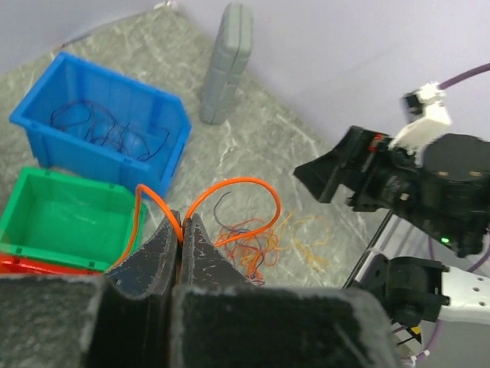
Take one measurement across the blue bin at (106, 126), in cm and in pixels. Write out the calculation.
Actual size ~ 24.7 cm
Edges: (24, 97), (180, 159)
Size in the image = sqrt((180 - 24)**2 + (159 - 97)**2) = 168 px
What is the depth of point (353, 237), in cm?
65.5
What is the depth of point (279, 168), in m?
0.69
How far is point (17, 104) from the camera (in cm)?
60.8
